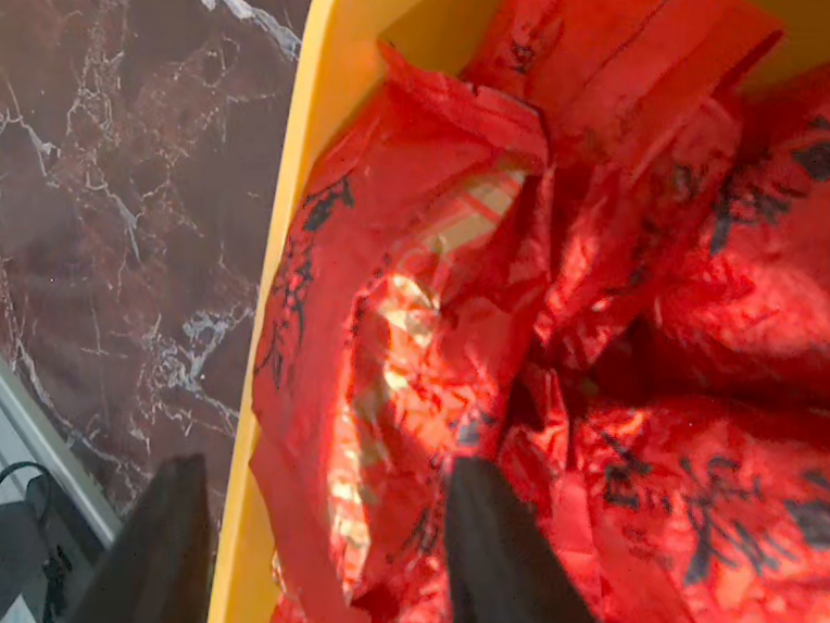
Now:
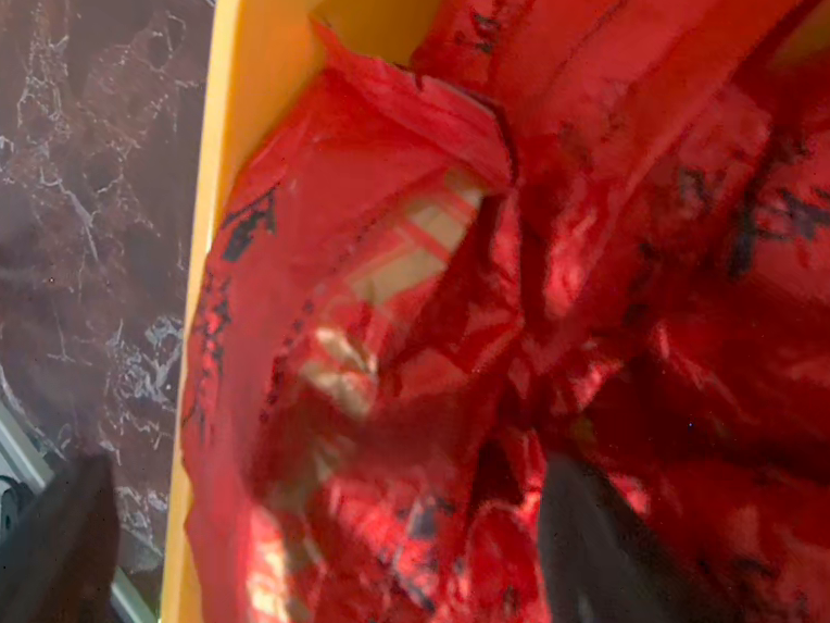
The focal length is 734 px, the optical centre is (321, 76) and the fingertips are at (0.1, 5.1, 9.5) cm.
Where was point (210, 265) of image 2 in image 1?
[290, 236]
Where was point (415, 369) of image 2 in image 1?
[468, 309]
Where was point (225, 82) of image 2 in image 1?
[310, 89]
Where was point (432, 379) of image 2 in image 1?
[482, 318]
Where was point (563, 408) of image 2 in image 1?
[574, 358]
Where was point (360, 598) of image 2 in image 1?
[416, 492]
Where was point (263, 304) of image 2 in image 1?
[344, 260]
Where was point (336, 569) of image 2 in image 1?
[398, 467]
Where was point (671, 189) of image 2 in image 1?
[666, 178]
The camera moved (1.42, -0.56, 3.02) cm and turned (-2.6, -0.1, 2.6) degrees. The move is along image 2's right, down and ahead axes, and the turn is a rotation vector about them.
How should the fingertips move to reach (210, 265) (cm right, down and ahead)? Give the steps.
In image 1: (290, 236)
Lens distortion: small
Without the rotation = (290, 236) rotated by (2.6, 0.1, -2.6) degrees = (298, 203)
Disparity in x = 298 − 210 = 88 px
Pixels from centre = 298 − 321 = -23 px
Depth = (focal length × move right − pixels from centre × move ahead) / disparity = (734 × 1.42 − (-23) × 3.02) / 88 = (1042.28 − (-69.46)) / 88 = 1111.74 / 88 = 12.6 cm
Right of the camera ≈ -1.9 cm
Down from the camera ≈ 3.0 cm
From the fingertips = (right, down, depth) − fingertips = (-1.9, 3.0, 12.6) − (0.1, 5.1, 9.5) = (-2.0, -2.1, 3.1) cm
Between the fingers? no
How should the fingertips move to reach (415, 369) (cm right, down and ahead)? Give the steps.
In image 1: (468, 309)
Lens distortion: small
Without the rotation = (468, 309) rotated by (2.6, 0.1, -2.6) degrees = (477, 266)
Disparity in y = 266 − 369 = -103 px
Pixels from centre = 266 − 76 = 190 px
Depth = (focal length × move down − pixels from centre × move ahead) / disparity = (734 × (-0.56) − 190 × 3.02) / (-103) = (-411.04 − 573.8) / (-103) = -984.84 / (-103) = 9.6 cm
Right of the camera ≈ 1.2 cm
Down from the camera ≈ 3.6 cm
From the fingertips = (right, down, depth) − fingertips = (1.2, 3.6, 9.6) − (0.1, 5.1, 9.5) = (1.1, -1.5, 0.1) cm
Between the fingers? maybe
